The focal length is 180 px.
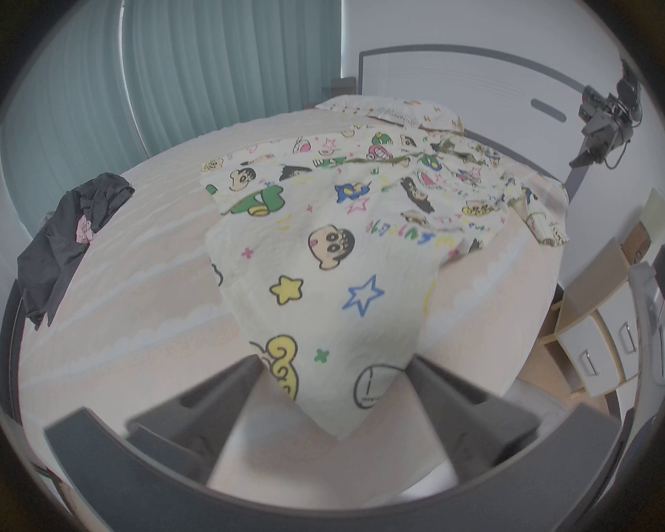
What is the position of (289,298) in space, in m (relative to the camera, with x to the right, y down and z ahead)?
(-0.026, 0.020, 0.107)

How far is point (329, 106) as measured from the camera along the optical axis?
80.6 cm

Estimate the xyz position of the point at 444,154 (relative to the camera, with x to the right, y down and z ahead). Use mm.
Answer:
(234, -231, 295)

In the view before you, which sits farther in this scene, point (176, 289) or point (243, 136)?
point (243, 136)

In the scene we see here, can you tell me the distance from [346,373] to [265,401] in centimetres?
4.4

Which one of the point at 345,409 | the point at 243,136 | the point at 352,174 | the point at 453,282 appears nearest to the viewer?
the point at 345,409

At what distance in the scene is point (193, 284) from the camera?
124 millimetres

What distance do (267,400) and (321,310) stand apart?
0.188ft

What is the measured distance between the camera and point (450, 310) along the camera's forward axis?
10.5cm

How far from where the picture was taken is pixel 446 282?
11.8cm

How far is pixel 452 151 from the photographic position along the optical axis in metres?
0.30

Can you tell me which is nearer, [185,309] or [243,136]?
[185,309]

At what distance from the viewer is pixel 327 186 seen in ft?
0.61

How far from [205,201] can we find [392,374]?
27.9 centimetres

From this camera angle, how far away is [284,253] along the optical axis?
0.12 meters

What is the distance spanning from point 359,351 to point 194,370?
3.93 inches

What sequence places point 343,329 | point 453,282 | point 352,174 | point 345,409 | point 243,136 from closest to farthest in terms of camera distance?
point 345,409, point 343,329, point 453,282, point 352,174, point 243,136

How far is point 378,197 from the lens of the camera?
167 mm

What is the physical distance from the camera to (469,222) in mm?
164

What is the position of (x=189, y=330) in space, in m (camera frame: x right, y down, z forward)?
(-0.098, 0.044, 0.099)

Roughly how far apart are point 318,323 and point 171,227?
0.744 ft

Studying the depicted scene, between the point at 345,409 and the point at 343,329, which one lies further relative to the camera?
the point at 343,329

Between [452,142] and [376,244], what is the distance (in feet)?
1.41
